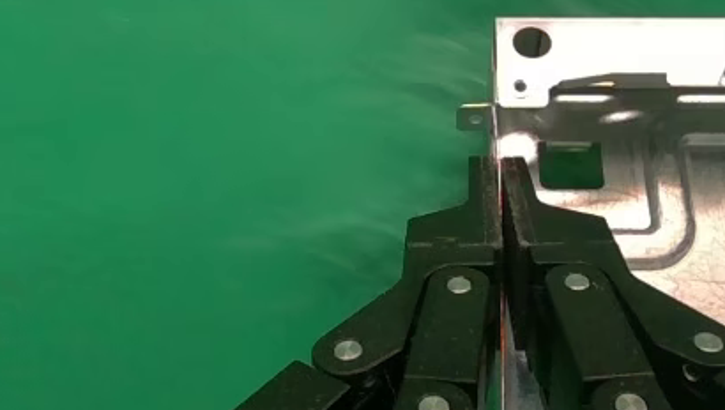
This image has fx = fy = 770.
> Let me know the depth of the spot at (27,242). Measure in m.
0.192 m
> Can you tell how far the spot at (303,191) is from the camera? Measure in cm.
19.5 cm
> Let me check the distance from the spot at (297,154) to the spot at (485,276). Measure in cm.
8.9 cm
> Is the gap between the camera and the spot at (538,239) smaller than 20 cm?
Yes
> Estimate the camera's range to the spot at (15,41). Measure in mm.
200 mm
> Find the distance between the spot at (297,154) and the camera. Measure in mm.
196 mm
